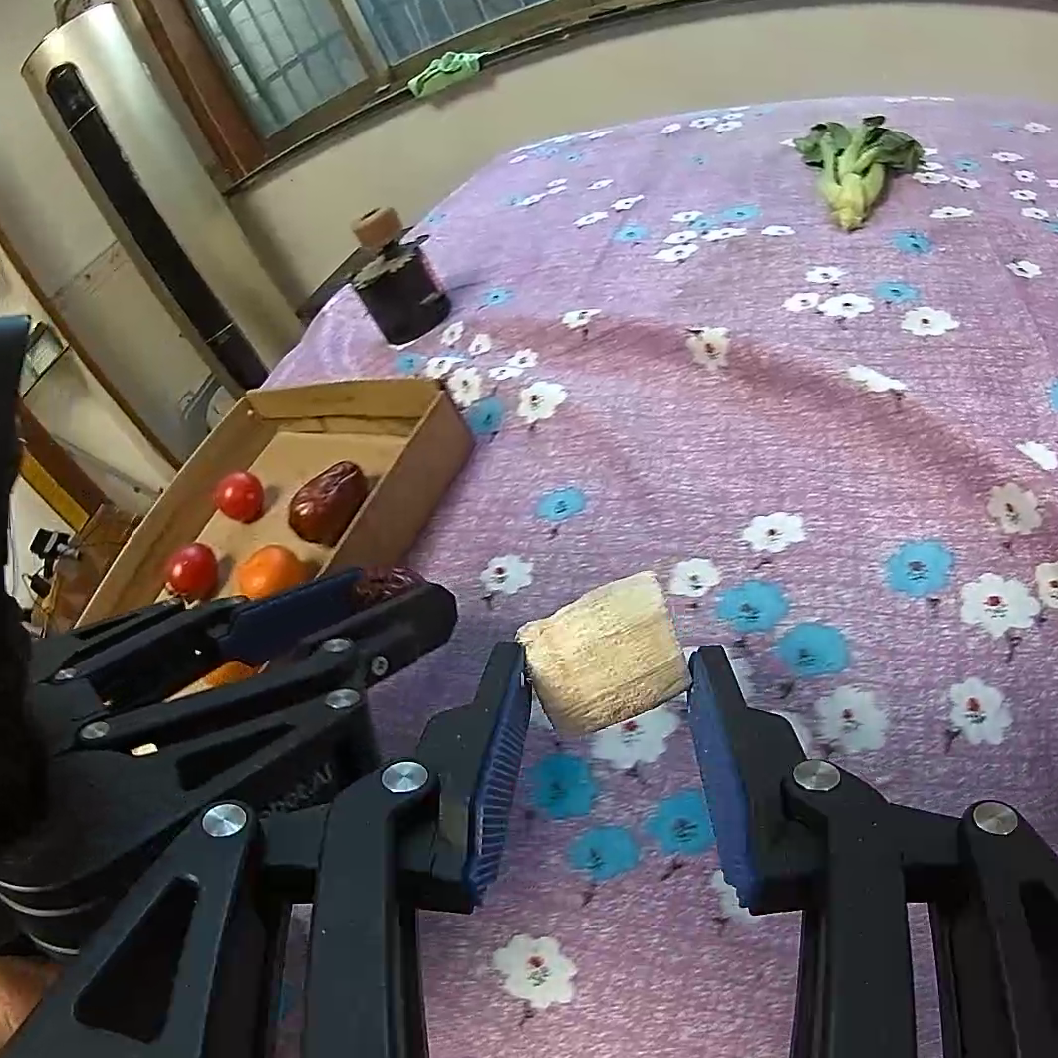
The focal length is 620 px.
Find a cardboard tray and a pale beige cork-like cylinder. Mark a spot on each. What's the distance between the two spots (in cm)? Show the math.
Cardboard tray: pixel (348, 425), depth ≈ 34.5 cm
Pale beige cork-like cylinder: pixel (608, 655), depth ≈ 11.4 cm
Difference across the image ≈ 17.2 cm
Depth difference = 34.5 − 11.4 = 23.1 cm
Distance = √(difference across the image² + depth difference²) = √(17.2² + 23.1²) = 28.8 cm
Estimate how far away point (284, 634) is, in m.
0.16
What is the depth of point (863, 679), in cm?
16.5
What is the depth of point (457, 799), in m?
0.07
